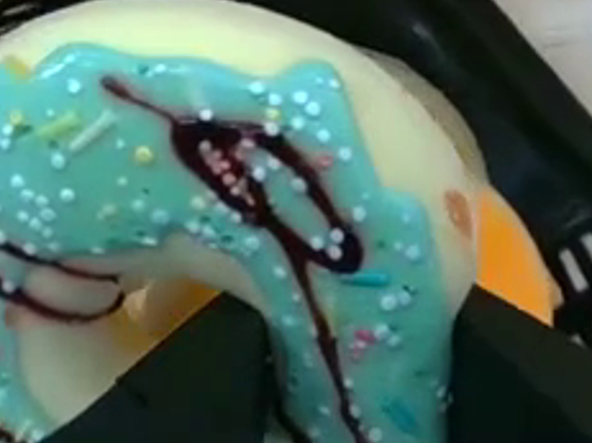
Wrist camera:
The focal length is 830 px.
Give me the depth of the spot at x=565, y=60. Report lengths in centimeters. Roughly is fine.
19 cm
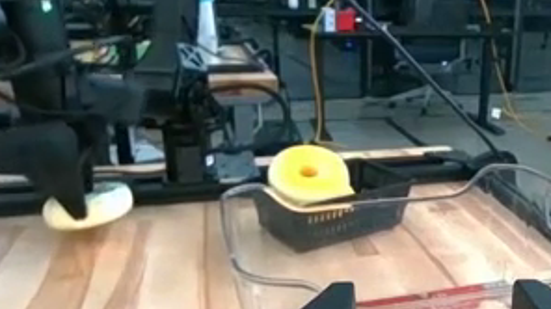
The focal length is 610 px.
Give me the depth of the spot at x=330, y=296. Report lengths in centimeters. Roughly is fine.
10 cm
